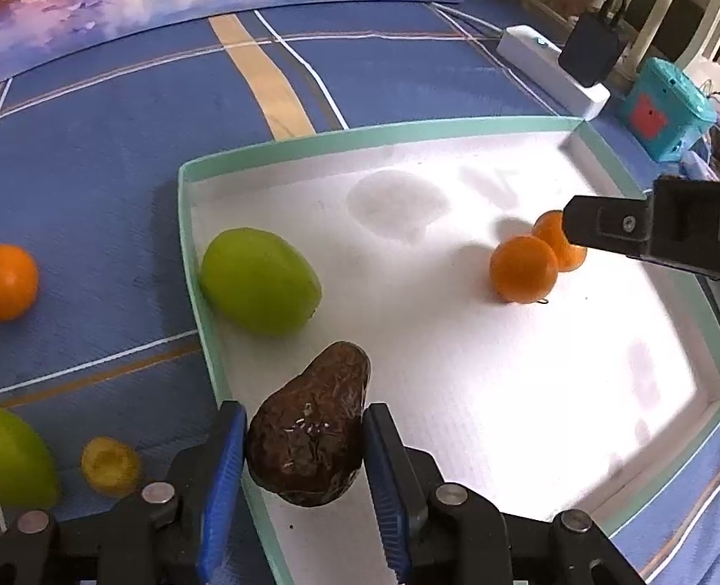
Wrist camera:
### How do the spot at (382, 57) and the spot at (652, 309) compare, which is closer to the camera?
spot at (652, 309)

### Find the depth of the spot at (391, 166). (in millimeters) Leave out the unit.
239

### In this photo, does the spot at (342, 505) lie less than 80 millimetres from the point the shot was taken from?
No

